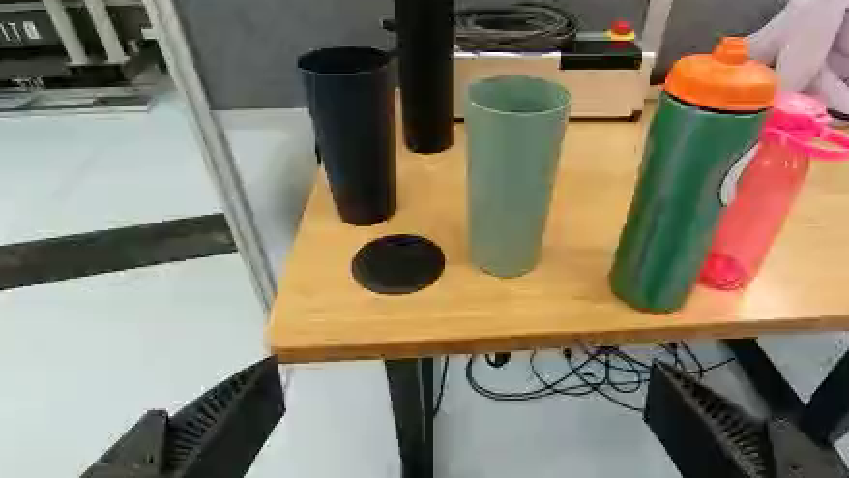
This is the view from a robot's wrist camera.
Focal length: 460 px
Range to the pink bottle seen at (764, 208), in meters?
0.381
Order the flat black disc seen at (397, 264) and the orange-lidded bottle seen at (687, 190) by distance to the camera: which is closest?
orange-lidded bottle
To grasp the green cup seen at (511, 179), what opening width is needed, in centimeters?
7.3
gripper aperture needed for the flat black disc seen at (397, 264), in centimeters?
9.2
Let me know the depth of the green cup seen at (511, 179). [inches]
14.7
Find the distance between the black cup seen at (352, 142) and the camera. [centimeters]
44.3
